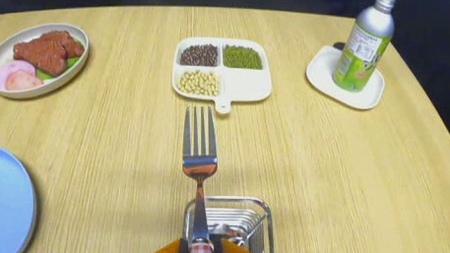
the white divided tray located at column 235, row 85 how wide Approximately 157 mm
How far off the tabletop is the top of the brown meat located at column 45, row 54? Approximately 38 mm
